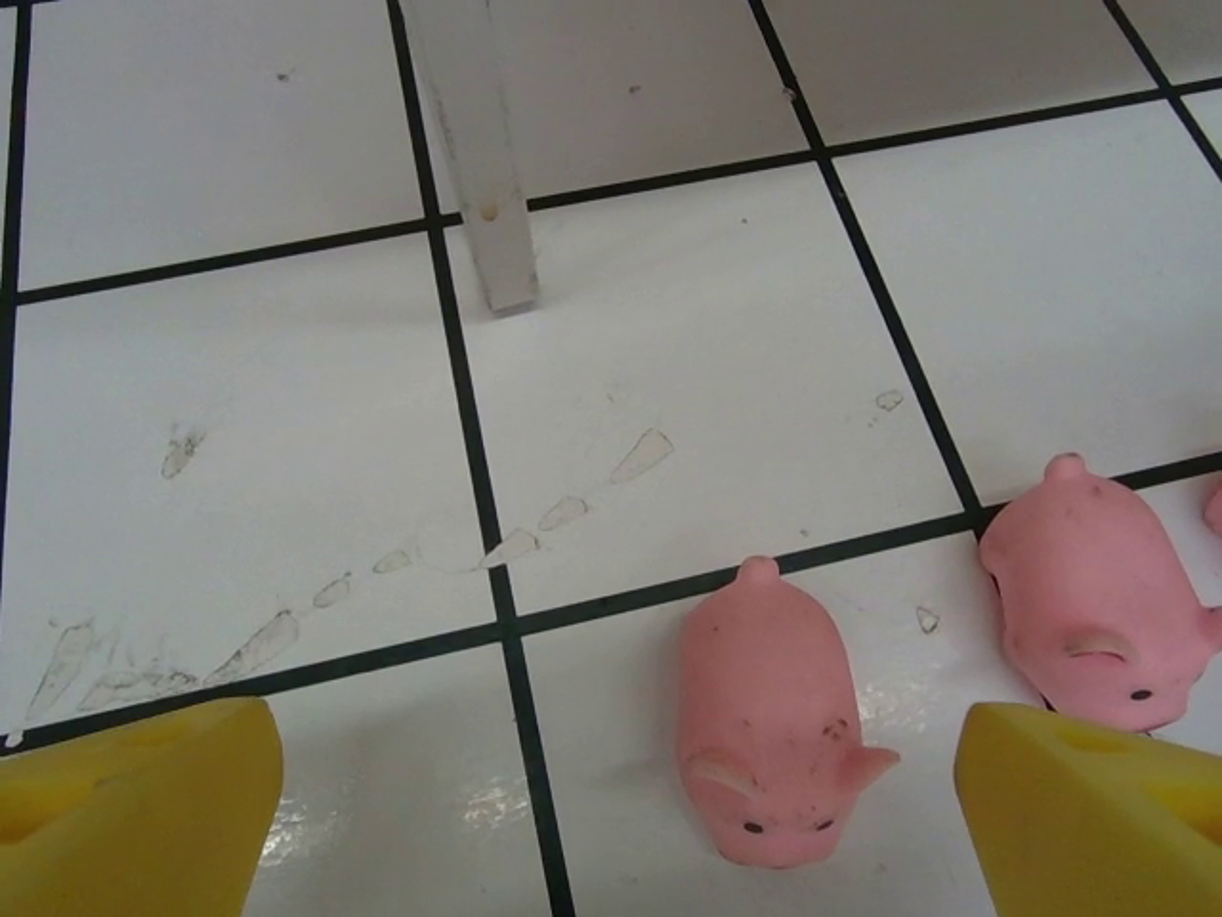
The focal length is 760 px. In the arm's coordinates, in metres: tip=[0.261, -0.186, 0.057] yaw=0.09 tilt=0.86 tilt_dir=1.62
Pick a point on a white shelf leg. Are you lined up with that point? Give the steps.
White shelf leg: at (487, 172)
Spot straight below the gripper: (604, 750)
Gap right in the picture ≈ -0.023 m
Gap up in the picture ≈ 0.093 m
Picture right, in the arm's axes = (cos(yaw), sin(yaw)) = (cos(0.09), sin(0.09)) = (0.996, 0.090)
Picture up, in the arm's axes = (-sin(yaw), cos(yaw)) = (-0.090, 0.996)
Move = gap right · picture right + gap up · picture up = -0.023 · (0.996, 0.090) + 0.093 · (-0.090, 0.996) = (-0.031, 0.091) m
Target = tip + move = (0.261, -0.186) + (-0.031, 0.091) = (0.230, -0.095) m
Length of the move = √((-0.031)² + 0.091²) = 0.096 m
Lined up (within 0.02 m)? 0.096 ≥ 0.02, so no
